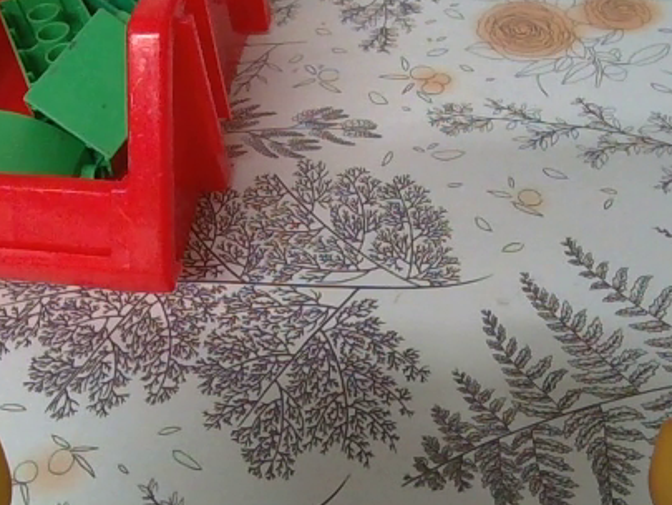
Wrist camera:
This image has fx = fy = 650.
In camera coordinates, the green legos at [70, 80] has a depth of one hundred ninety-one millimetres.
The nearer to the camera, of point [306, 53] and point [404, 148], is point [404, 148].
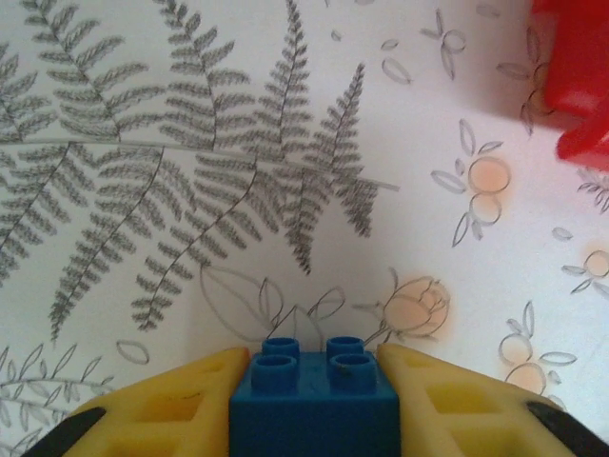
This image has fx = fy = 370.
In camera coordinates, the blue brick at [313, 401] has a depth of seventy-two millimetres.
